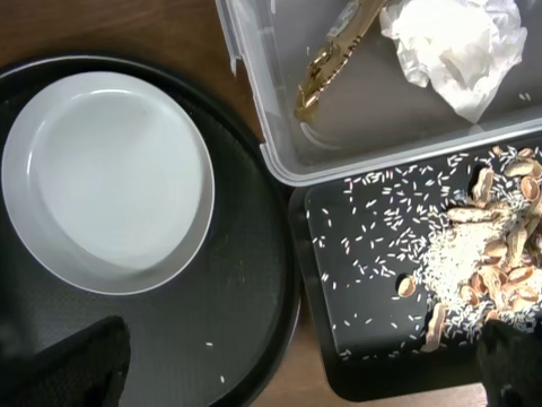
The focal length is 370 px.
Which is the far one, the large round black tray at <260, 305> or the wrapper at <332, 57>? The large round black tray is deeper.
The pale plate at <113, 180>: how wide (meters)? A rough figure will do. Looks like 0.18 meters.
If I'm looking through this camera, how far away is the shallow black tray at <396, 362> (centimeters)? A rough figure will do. Close to 33 centimeters.
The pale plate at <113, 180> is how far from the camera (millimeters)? I'd say 324 millimeters.
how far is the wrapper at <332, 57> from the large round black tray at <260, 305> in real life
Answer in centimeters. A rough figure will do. Around 22 centimeters, point to point.
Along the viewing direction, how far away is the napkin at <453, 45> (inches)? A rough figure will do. It's about 10 inches away.
